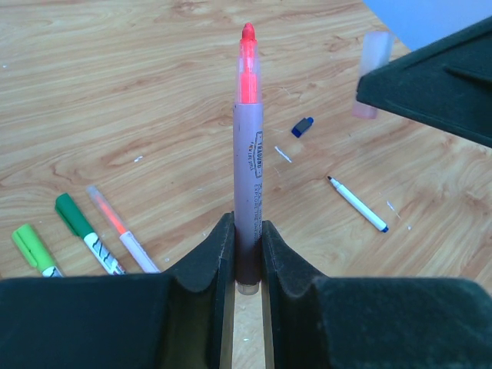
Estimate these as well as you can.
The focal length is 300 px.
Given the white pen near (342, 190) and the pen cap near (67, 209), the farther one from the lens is the white pen.
